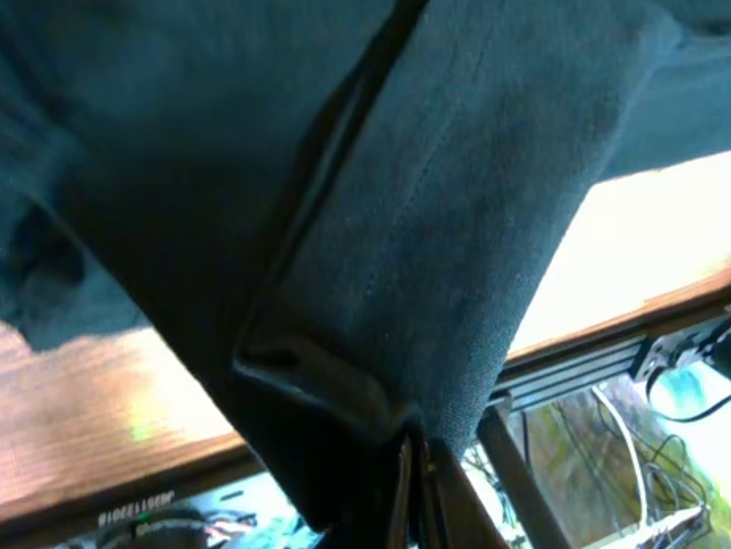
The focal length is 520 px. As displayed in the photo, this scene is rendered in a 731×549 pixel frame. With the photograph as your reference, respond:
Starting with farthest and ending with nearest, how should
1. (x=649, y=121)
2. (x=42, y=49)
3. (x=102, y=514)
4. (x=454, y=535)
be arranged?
1. (x=102, y=514)
2. (x=649, y=121)
3. (x=42, y=49)
4. (x=454, y=535)

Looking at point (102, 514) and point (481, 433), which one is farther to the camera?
point (481, 433)

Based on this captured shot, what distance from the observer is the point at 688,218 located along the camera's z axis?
34.5 centimetres

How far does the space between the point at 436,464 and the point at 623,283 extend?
1.164 ft

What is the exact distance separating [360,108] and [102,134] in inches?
3.70

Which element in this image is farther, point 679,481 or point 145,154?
point 679,481

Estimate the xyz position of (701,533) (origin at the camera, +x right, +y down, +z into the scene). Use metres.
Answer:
(0.848, 0.656, 1.208)

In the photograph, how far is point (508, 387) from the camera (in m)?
0.394

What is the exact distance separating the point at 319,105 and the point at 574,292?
24.8 centimetres

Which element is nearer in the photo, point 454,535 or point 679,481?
point 454,535

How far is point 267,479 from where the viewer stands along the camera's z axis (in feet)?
1.216

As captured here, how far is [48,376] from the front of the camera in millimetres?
277

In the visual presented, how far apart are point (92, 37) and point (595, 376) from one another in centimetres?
41.5

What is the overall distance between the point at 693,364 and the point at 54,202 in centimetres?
50.7

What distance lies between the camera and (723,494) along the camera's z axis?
1.178m

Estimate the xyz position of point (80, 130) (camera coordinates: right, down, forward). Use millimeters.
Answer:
(-100, -51, 193)

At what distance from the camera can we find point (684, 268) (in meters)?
0.389

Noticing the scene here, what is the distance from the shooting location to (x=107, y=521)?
0.335 m

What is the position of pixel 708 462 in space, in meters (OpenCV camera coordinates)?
(0.871, 0.479, 1.217)

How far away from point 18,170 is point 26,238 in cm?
2.9

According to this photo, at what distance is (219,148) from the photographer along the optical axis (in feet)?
0.670

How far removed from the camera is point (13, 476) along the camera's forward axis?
322mm

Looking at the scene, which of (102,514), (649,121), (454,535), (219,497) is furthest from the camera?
(219,497)
